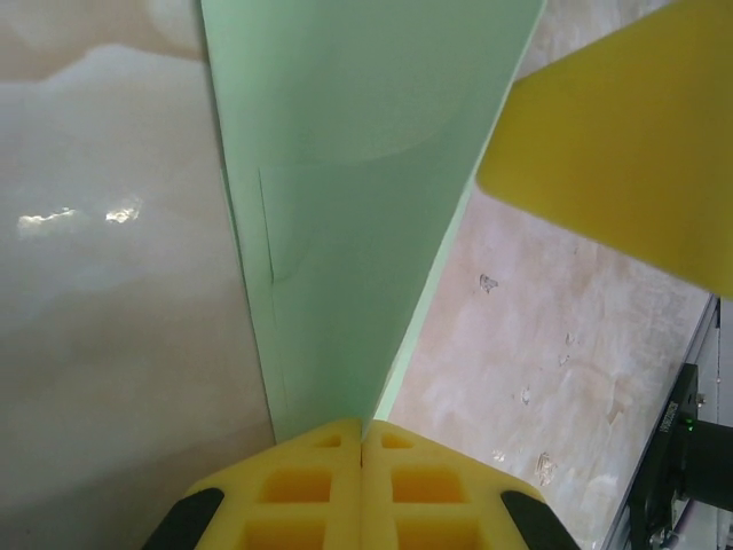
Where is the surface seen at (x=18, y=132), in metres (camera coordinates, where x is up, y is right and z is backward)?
(0.019, -0.045, -0.059)

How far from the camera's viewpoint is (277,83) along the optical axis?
78mm

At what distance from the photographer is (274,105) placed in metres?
0.079

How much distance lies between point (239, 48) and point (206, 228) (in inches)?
1.23

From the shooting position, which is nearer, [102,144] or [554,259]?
[102,144]

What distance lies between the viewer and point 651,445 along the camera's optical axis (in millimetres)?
338

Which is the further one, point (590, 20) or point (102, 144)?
point (590, 20)

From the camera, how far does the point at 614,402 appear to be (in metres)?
0.262

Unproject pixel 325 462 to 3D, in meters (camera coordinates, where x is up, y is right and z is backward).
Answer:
(-0.030, -0.005, -0.072)

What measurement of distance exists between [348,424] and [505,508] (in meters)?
0.035

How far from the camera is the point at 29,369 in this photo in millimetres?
61

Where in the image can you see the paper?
[354, 206]

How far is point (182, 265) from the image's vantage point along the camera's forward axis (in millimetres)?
75

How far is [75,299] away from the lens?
6.4 centimetres

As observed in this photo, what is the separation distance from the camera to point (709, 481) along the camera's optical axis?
325 mm

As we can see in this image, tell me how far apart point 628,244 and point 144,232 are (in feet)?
0.222

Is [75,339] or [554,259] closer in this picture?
[75,339]

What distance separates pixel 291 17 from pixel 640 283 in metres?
0.296
